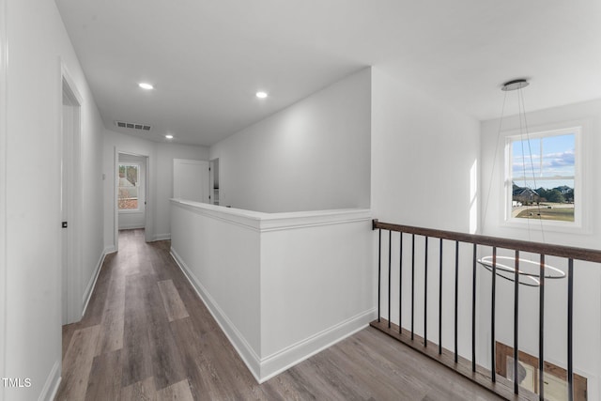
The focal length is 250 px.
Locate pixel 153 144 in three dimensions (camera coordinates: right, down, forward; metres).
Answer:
(-3.51, -1.35, 5.90)

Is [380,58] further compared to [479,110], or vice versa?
[479,110]

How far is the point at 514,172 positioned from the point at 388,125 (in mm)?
2883

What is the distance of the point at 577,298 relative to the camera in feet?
10.6

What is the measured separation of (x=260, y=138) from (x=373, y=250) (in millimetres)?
2873

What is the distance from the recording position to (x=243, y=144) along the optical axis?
4918 millimetres

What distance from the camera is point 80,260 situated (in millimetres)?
2445

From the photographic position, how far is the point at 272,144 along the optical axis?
13.2ft

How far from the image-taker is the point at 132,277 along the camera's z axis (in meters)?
3.52

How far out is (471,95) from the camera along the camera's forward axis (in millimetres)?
3121

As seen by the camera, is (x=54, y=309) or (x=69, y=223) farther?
(x=69, y=223)

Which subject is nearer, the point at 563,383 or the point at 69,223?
the point at 69,223

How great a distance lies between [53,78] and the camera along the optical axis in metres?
1.62

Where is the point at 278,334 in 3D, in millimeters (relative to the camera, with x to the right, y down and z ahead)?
(-157, 958, 1761)

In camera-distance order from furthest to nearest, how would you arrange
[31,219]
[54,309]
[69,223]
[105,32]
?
[69,223] > [105,32] > [54,309] > [31,219]

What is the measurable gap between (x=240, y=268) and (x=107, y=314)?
1.68 m

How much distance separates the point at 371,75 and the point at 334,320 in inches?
90.7

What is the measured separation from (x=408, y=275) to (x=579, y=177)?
2.82 meters

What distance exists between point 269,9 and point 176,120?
3233 mm

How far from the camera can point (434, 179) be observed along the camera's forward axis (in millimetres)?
3211

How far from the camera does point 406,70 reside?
2.50 meters

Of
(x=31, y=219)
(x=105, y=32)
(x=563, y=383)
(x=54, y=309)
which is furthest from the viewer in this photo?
(x=563, y=383)

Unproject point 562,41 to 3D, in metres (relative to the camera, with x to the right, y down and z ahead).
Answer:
(2.09, -1.26, 1.97)
